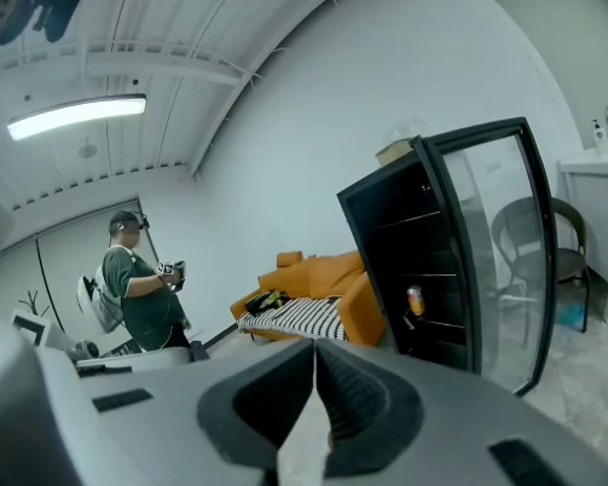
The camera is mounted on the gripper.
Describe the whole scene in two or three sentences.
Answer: A room with white walls and a long ceiling light holds an orange sofa with a striped cover on its seat. A black fridge stands with its glass door open, and a chair is visible behind the door. On the left, a person with a cap and a backpack is holding a device in their hands.
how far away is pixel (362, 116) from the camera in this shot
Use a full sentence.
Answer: Pixel (362, 116) has a depth from the camera of 1.11 m.
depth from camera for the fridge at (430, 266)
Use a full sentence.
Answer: The camera sees the fridge at (430, 266) at a depth of 0.70 m.
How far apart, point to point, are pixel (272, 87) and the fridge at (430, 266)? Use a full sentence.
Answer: From pixel (272, 87) to the fridge at (430, 266) it is 2.04 m.
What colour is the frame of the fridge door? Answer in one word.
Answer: Black
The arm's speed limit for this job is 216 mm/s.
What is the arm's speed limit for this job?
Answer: The arm's speed limit is 216 mm/s.
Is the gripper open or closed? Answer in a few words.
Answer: Closed, with the tips together.
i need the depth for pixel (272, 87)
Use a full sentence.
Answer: From the lens, pixel (272, 87) is about 1.50 m away.
